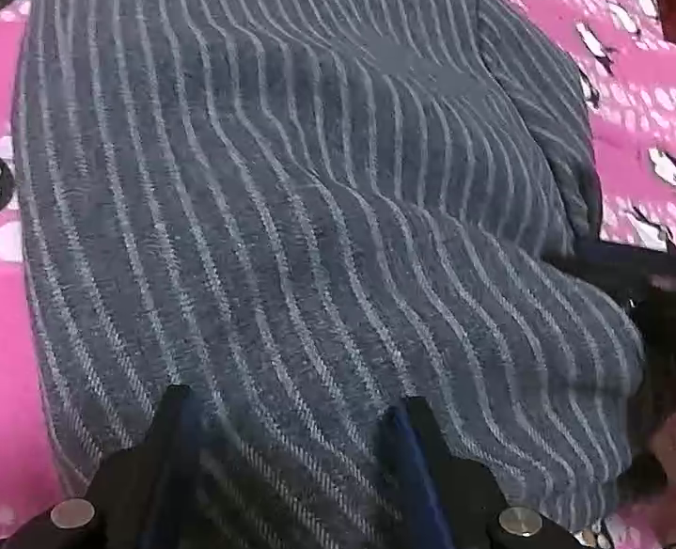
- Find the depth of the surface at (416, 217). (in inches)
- Looks like 5.7 in.
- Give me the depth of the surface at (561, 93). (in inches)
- I'd say 10.1 in.
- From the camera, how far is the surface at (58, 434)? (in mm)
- Somewhere near 118 mm.
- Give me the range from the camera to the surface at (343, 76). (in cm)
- Around 16.6 cm.
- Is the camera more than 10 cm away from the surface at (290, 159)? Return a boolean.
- true
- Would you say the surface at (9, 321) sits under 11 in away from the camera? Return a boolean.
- true
